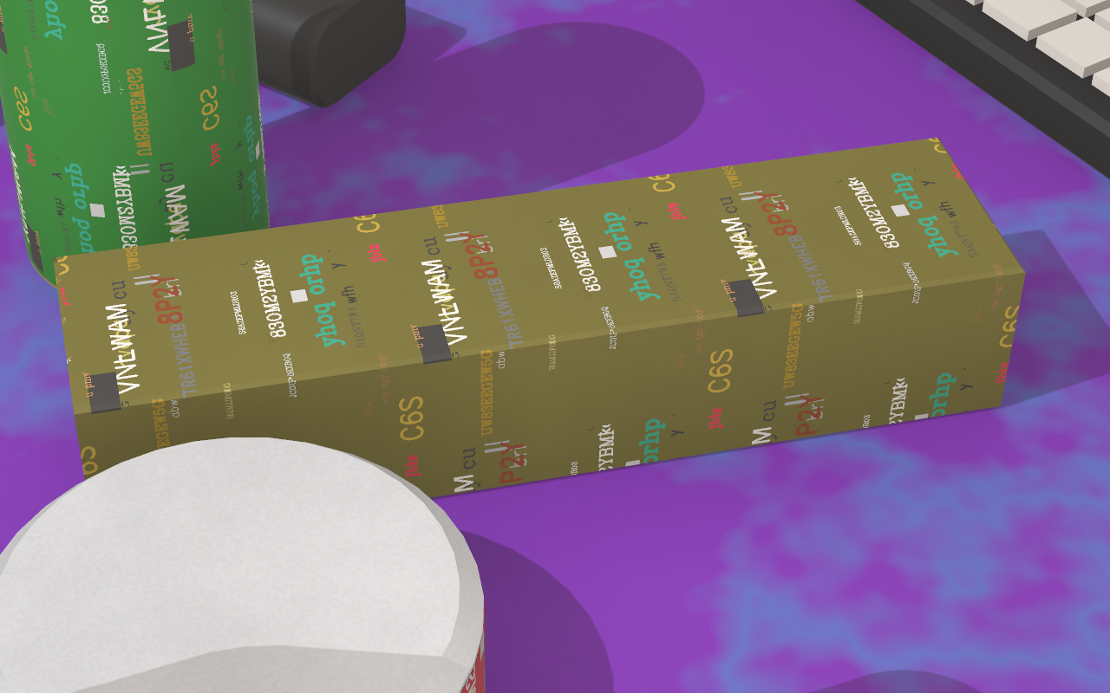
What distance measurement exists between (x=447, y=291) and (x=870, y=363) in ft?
0.28

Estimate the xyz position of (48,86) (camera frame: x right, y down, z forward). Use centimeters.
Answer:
(-10.0, -5.1, 45.3)

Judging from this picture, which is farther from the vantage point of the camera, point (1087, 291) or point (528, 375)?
point (1087, 291)

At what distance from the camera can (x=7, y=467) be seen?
45.5cm

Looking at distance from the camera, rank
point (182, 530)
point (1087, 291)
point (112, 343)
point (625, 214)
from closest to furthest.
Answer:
point (182, 530)
point (112, 343)
point (625, 214)
point (1087, 291)

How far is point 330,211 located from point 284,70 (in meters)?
0.04

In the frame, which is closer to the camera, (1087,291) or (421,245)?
(421,245)

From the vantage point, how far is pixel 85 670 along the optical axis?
1.209 ft

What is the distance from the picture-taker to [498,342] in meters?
0.43

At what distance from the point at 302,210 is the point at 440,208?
0.07 metres

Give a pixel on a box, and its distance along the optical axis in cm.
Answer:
[558,322], 43.4 cm

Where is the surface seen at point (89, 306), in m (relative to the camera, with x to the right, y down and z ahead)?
(-0.088, -0.008, 0.436)

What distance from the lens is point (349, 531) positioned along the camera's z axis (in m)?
0.39

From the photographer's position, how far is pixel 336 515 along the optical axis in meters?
0.40

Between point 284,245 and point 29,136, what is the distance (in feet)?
0.20

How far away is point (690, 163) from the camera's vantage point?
1.761ft

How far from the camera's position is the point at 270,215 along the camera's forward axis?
1.703 ft

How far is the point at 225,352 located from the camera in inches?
16.78
